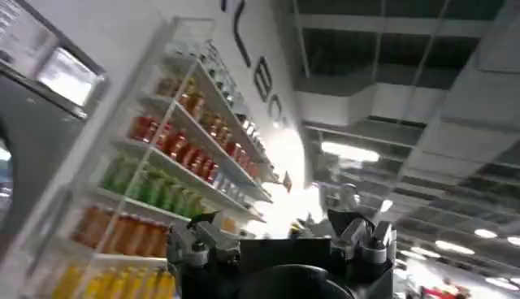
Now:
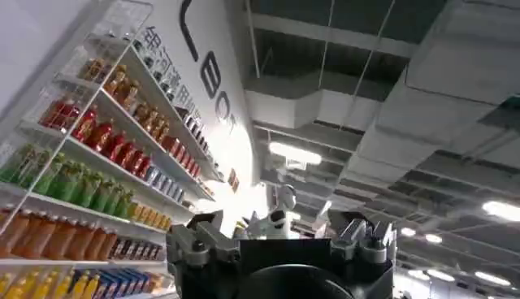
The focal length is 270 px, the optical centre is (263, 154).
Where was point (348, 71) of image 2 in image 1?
[406, 60]
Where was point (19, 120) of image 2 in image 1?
[113, 135]
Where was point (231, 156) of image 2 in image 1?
[286, 157]
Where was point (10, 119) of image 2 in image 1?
[106, 135]
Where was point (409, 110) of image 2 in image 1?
[482, 97]
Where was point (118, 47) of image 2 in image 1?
[187, 63]
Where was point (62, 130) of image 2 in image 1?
[146, 141]
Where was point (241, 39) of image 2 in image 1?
[290, 41]
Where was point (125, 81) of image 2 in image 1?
[193, 93]
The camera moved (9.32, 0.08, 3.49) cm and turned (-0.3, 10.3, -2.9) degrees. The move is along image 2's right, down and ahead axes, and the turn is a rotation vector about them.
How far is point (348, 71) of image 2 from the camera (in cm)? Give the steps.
Match in image 1: (406, 60)
Lens distortion: small
Without the rotation = (406, 60) rotated by (0.3, -10.3, 2.9) degrees = (353, 71)
Parallax in x = 353 - 348 = 5 px, too small to triangulate
Depth ≈ 468.6 cm
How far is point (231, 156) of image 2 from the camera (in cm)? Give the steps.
Match in image 1: (286, 157)
Lens distortion: small
Without the rotation = (286, 157) rotated by (0.3, -10.3, 2.9) degrees = (237, 156)
Parallax in x = 237 - 231 = 6 px, too small to triangulate
Depth ≈ 548.4 cm
